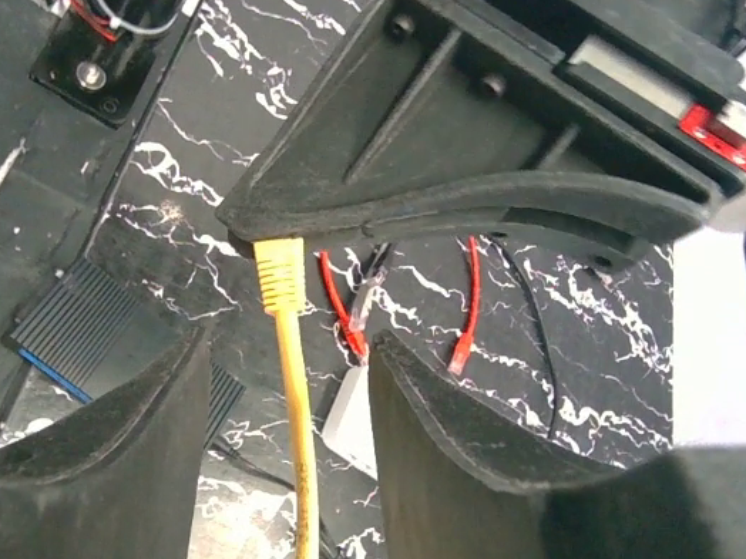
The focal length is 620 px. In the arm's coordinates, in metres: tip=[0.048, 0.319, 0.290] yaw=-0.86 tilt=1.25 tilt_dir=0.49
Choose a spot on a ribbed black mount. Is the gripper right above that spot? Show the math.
Ribbed black mount: pixel (419, 111)
Where the gripper would land: (28, 408)
Error right in the image: about 0.034 m
Error up in the image: about 0.059 m
Image right, in the arm's axes = (cos(yaw), sin(yaw)) = (cos(-0.86), sin(-0.86)) = (0.652, -0.758)
Image up, in the arm's axes = (-sin(yaw), cos(yaw)) = (0.758, 0.652)
Move = error right * image right + error up * image up = 0.034 * (0.652, -0.758) + 0.059 * (0.758, 0.652) = (0.067, 0.013) m
Goal = tip + move = (0.048, 0.319) + (0.067, 0.013) = (0.115, 0.332) m
Length of the move = sqrt(0.067^2 + 0.013^2) = 0.068 m
Lined up (within 0.02 m)? 0.068 >= 0.02, so no
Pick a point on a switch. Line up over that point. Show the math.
Switch: pixel (104, 334)
Where the gripper would land: (28, 408)
Error right in the image: about 0.039 m
Error up in the image: about 0.047 m
Image right, in the arm's axes = (cos(yaw), sin(yaw)) = (cos(-0.86), sin(-0.86)) = (0.652, -0.758)
Image up, in the arm's axes = (-sin(yaw), cos(yaw)) = (0.758, 0.652)
Move = error right * image right + error up * image up = 0.039 * (0.652, -0.758) + 0.047 * (0.758, 0.652) = (0.061, 0.001) m
Goal = tip + move = (0.048, 0.319) + (0.061, 0.001) = (0.109, 0.320) m
Length of the move = sqrt(0.061^2 + 0.001^2) = 0.061 m
Lined up before the move (within 0.02 m)? 0.061 >= 0.02, so no
